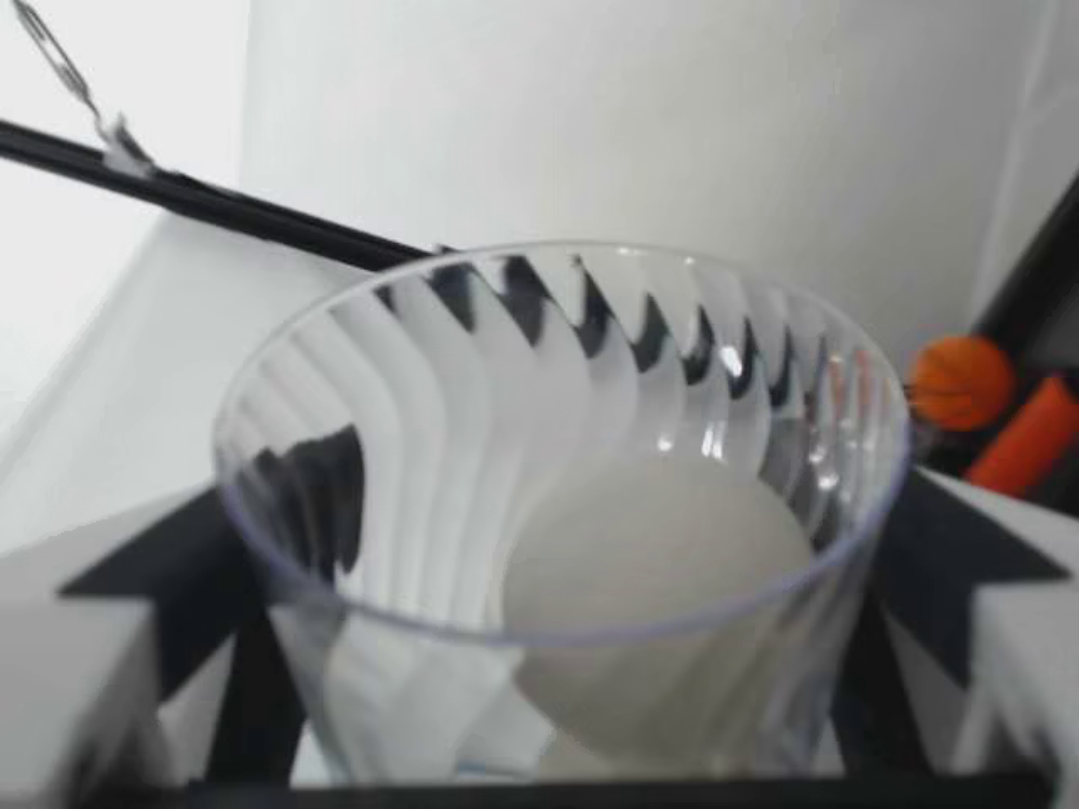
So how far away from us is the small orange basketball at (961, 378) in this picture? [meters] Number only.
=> 0.718
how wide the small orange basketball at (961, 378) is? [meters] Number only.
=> 0.067
